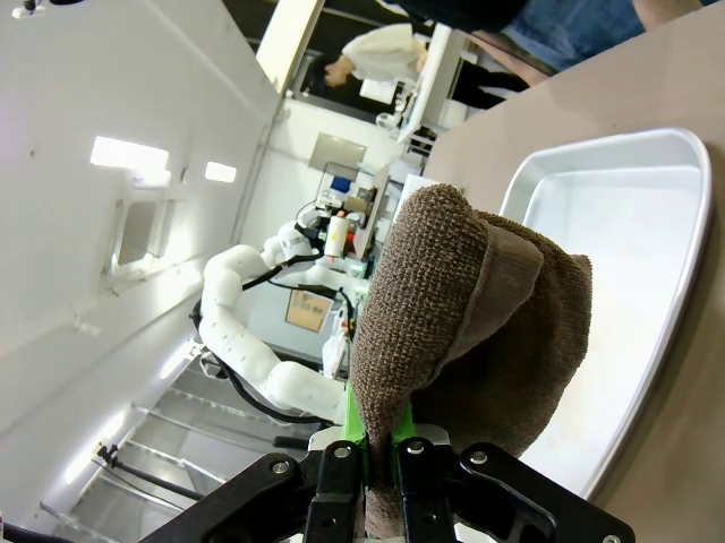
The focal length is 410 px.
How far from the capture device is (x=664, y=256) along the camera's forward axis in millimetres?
232

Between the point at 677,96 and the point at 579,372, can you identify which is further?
the point at 579,372

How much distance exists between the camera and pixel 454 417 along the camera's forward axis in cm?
13.7

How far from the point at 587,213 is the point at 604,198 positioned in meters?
0.033

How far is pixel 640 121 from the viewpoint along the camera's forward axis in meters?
0.283

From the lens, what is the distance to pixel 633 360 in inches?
9.60

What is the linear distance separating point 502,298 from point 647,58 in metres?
0.347

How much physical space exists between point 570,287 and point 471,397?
0.167ft

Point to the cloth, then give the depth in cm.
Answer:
[476, 341], 11.3 cm

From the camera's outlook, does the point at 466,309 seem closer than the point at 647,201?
Yes

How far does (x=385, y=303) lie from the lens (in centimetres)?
10.7

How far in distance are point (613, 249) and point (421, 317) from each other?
0.291 metres

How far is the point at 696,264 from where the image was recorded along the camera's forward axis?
0.635ft

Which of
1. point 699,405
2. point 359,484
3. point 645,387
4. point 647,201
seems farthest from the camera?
point 647,201

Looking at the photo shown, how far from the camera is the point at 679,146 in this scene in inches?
8.47

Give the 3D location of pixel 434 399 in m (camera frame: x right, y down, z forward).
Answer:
(0.028, 0.040, 0.136)

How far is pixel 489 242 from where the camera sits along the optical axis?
0.102m

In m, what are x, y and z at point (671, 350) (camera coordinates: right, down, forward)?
(0.202, 0.042, 0.205)
